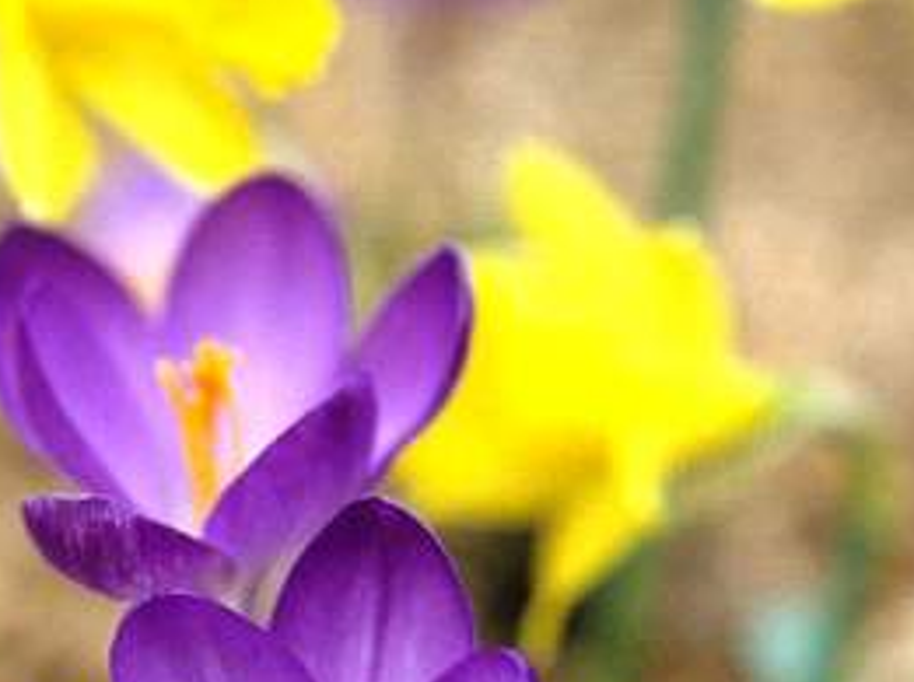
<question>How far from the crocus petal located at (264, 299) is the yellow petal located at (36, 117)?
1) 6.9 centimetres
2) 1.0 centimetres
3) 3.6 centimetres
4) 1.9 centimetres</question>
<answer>3) 3.6 centimetres</answer>
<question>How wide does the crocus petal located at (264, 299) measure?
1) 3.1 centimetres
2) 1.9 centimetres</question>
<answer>2) 1.9 centimetres</answer>
